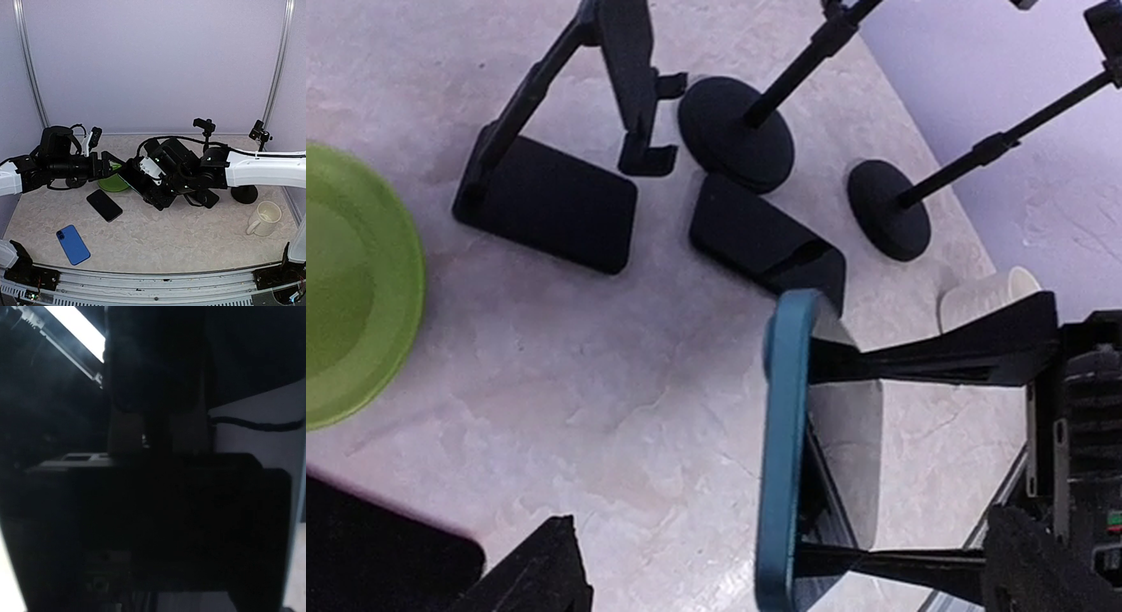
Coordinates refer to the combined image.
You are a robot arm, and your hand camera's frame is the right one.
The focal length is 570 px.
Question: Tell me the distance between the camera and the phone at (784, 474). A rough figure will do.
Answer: 10 cm

